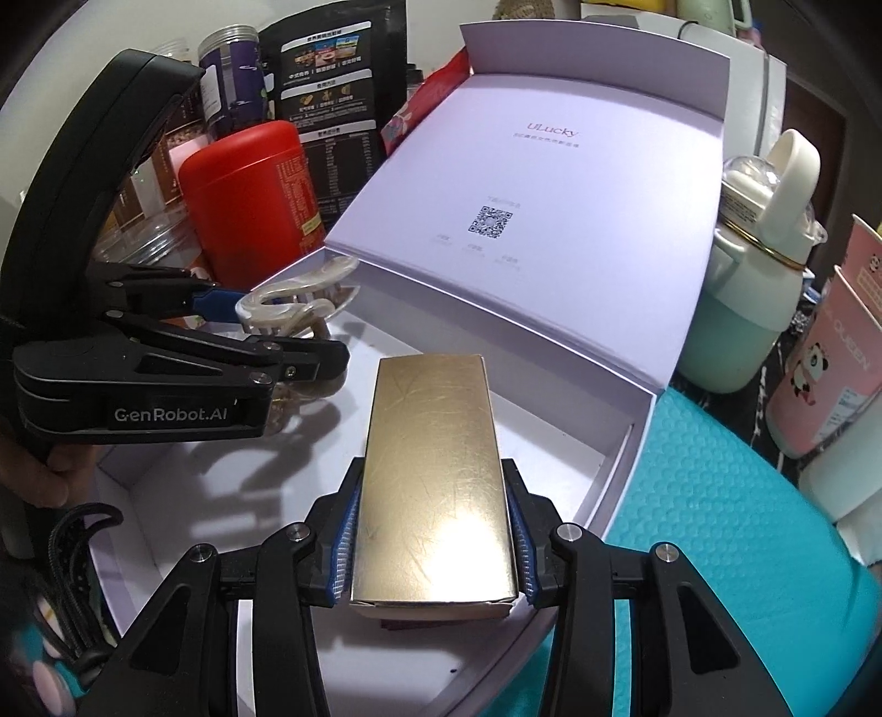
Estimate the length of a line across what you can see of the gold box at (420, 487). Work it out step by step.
Real span: about 4.3 cm
Endpoints: (362, 487), (504, 487)
Apparent span = 504 - 362 = 142 px
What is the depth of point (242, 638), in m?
0.105
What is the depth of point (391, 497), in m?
0.095
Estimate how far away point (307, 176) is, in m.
0.211
